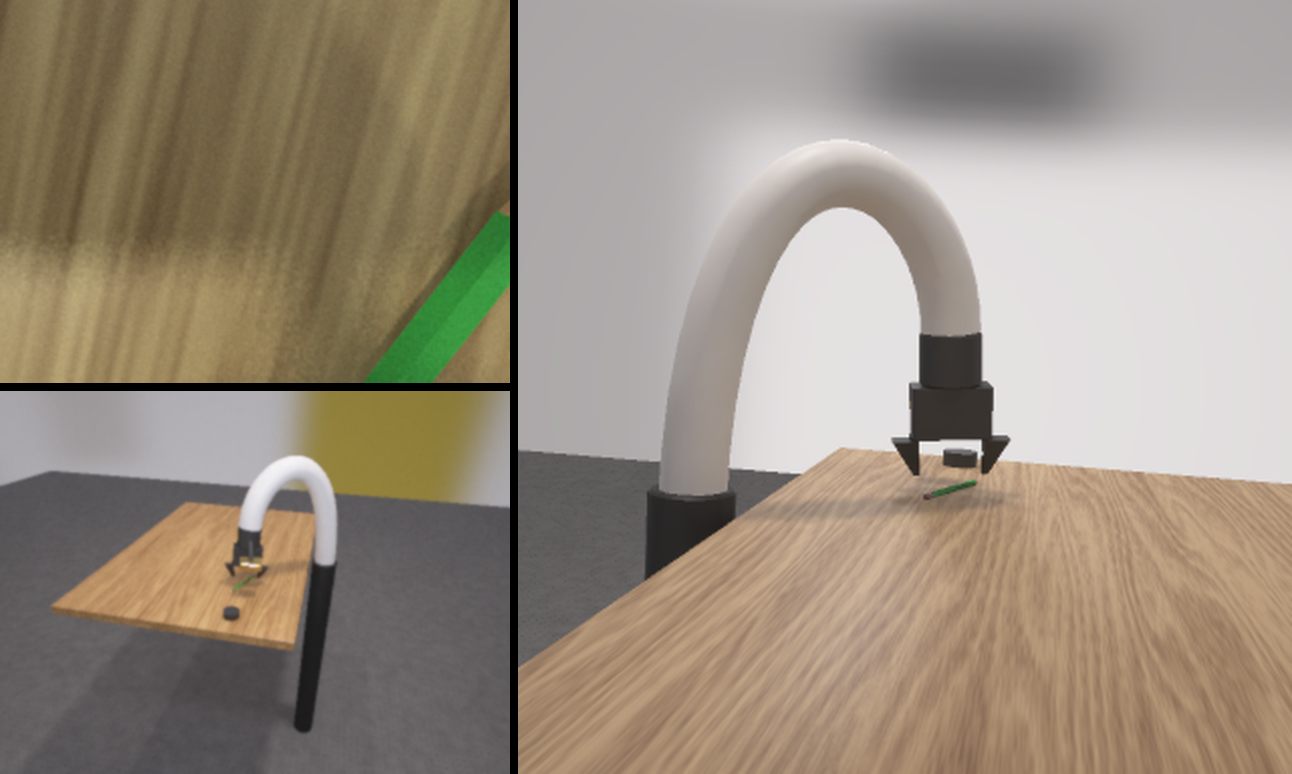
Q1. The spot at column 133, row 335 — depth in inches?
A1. 3.5 inches.

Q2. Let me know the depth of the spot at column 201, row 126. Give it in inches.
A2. 3.5 inches.

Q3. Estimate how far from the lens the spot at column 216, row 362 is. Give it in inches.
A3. 3.7 inches.

